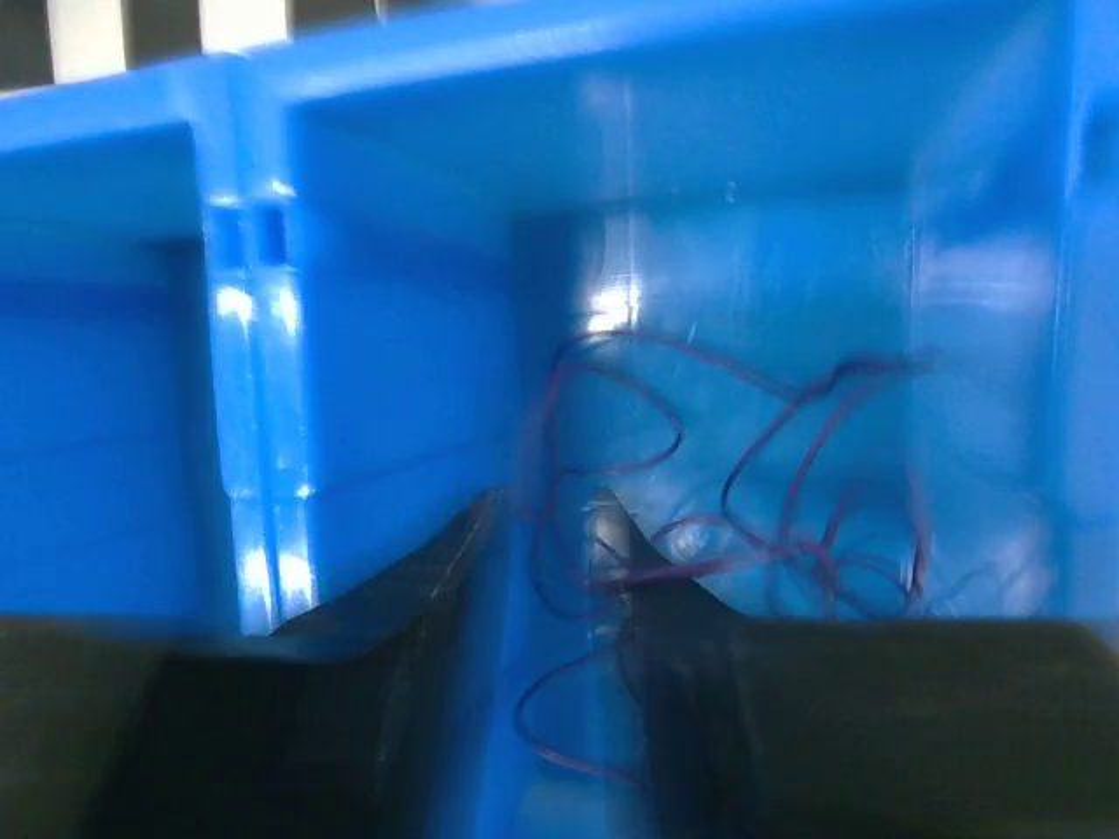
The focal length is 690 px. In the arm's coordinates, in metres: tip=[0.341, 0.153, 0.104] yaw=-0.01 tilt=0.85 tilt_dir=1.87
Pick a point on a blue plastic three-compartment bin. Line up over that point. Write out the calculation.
Blue plastic three-compartment bin: pixel (791, 184)
Going straight down, the gripper lands at: (641, 453)
Error right in the image ≈ 0.045 m
Error up in the image ≈ 0.080 m
Image right, in the arm's axes = (cos(yaw), sin(yaw)) = (cos(-0.01), sin(-0.01)) = (1.000, -0.010)
Image up, in the arm's axes = (-sin(yaw), cos(yaw)) = (0.010, 1.000)
Move = error right · image right + error up · image up = 0.045 · (1.000, -0.010) + 0.080 · (0.010, 1.000) = (0.046, 0.080) m
Target = tip + move = (0.341, 0.153) + (0.046, 0.080) = (0.387, 0.233) m
Distance to move = √(0.046² + 0.080²) = 0.092 m
Lined up before moving (within 0.02 m)? 0.092 ≥ 0.02, so no
